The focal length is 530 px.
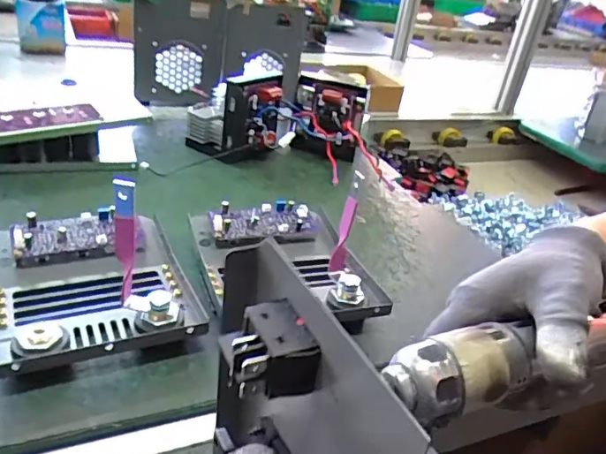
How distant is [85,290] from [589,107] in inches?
40.91

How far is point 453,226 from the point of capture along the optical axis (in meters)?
0.73

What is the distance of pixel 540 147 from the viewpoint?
116.9cm

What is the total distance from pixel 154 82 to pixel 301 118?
29.7cm

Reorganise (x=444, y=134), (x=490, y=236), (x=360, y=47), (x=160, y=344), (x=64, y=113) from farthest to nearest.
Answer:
(x=360, y=47)
(x=444, y=134)
(x=490, y=236)
(x=64, y=113)
(x=160, y=344)

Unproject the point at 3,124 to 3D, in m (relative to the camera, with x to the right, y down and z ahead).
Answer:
(-0.350, -0.120, 0.622)

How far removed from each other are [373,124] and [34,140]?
23.76 inches

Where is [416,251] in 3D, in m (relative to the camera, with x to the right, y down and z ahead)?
(0.131, 0.028, 0.614)

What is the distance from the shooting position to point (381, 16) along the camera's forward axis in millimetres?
2209

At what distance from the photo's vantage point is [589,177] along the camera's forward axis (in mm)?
1115

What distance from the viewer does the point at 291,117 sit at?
0.77 metres

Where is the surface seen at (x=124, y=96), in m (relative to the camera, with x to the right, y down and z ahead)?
(-0.416, -0.304, 1.245)

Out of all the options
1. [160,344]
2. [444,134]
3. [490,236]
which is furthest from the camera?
[444,134]

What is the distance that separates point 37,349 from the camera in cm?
37.6

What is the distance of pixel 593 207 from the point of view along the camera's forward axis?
40.01 inches

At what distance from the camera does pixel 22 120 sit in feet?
2.08

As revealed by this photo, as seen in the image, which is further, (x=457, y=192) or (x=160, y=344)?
(x=457, y=192)

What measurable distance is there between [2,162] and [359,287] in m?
0.46

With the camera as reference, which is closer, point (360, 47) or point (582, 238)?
point (582, 238)

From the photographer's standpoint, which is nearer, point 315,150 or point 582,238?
point 582,238

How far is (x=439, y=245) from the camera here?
644mm

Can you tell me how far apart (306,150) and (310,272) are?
0.33 metres

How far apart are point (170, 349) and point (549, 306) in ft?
0.91
